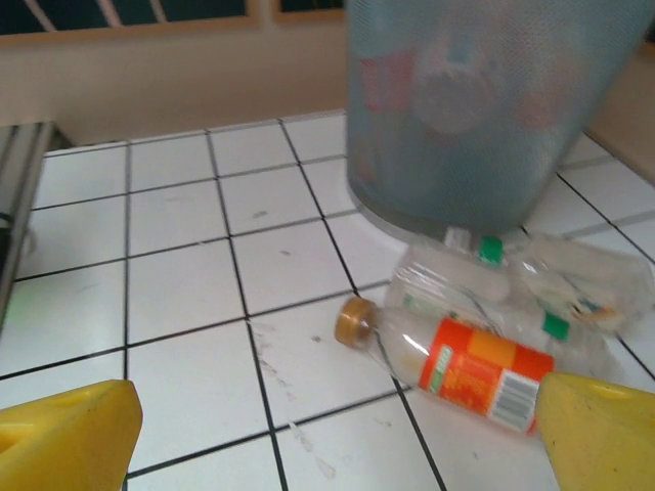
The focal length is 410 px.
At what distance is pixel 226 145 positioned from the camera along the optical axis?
520mm

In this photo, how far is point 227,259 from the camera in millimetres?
392

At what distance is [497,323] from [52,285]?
0.386 metres

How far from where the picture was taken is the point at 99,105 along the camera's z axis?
1.814ft

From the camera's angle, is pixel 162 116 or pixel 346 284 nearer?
pixel 346 284

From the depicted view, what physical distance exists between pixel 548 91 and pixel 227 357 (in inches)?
11.84

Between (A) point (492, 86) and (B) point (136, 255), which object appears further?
(B) point (136, 255)

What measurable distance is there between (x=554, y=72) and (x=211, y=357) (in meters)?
0.316

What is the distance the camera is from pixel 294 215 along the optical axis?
436 mm

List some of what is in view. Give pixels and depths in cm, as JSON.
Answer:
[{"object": "orange-labelled bottle", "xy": [450, 363], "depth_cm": 26.4}]

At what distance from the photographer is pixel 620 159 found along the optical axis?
522 millimetres

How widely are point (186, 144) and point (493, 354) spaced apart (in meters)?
0.438

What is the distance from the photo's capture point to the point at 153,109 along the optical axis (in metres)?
0.578

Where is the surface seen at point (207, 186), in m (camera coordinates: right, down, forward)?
(-0.138, -0.073, 0.464)

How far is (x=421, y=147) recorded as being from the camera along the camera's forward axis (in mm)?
323

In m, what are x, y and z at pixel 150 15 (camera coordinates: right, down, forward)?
(-0.218, -0.290, 0.496)

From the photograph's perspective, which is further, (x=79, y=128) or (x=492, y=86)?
(x=79, y=128)

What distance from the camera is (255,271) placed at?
1.257ft
